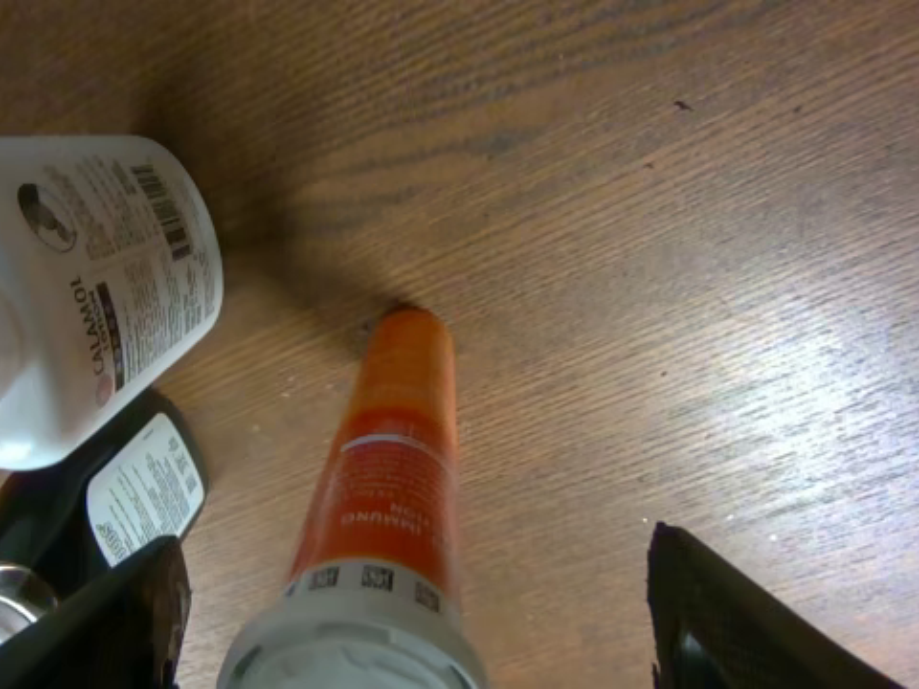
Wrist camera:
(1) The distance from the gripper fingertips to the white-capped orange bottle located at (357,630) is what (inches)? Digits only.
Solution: 1.0
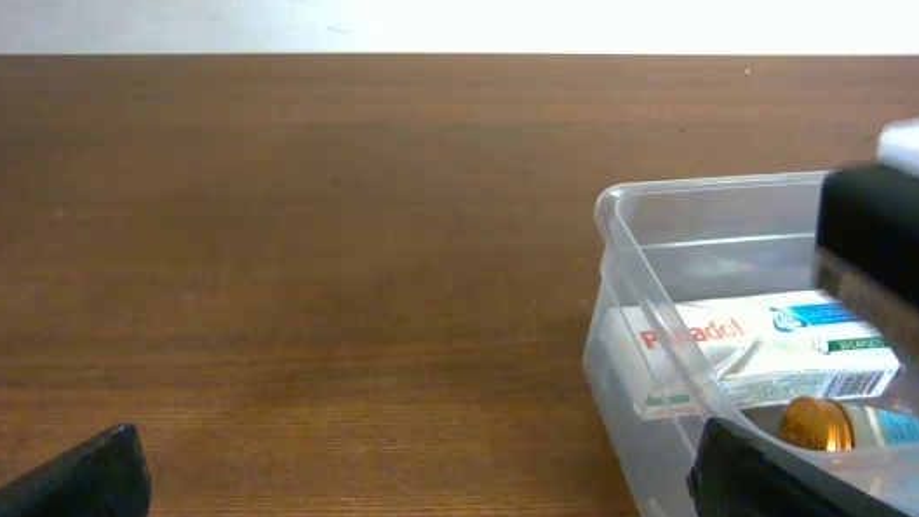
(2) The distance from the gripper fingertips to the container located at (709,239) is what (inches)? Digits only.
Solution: 8.4
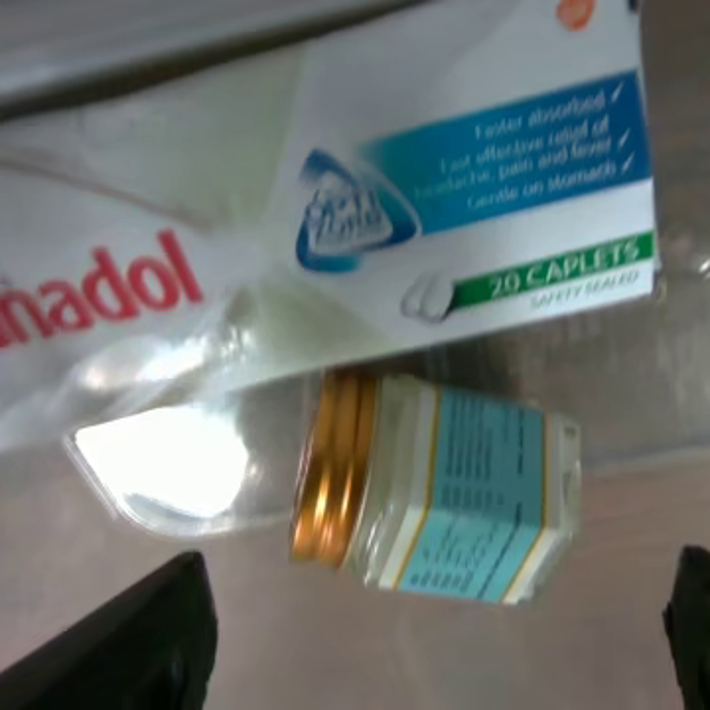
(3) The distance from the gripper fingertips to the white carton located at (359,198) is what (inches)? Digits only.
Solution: 2.2
